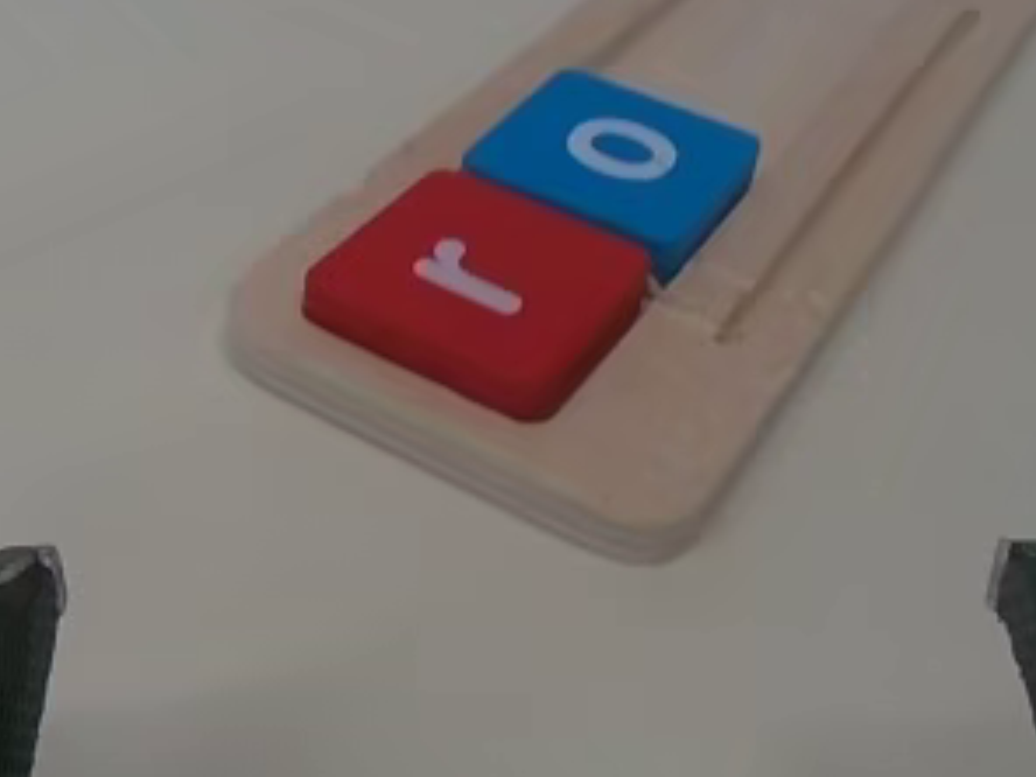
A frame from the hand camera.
Estimate how far from the lens the red block is. Answer in a sentence.

The depth at the red block is 16.3 cm.

Across, is the red block bigger than 5 cm?

No

